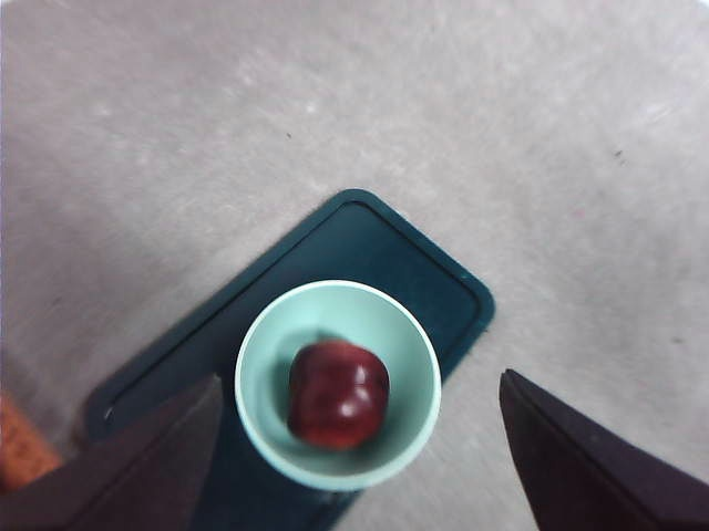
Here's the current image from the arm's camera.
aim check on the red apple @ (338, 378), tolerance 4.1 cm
No.
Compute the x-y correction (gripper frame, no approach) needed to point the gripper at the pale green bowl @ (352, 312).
Left by 0.8 cm; down by 7.9 cm.
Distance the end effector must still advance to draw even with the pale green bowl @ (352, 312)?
20.5 cm.
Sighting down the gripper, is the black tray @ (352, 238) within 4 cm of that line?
No.
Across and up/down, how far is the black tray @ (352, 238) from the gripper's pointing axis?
Left by 0.9 cm; down by 5.1 cm.
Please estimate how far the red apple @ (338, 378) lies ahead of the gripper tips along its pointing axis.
15.1 cm.
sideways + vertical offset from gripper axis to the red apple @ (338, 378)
Left by 1.5 cm; down by 9.6 cm.
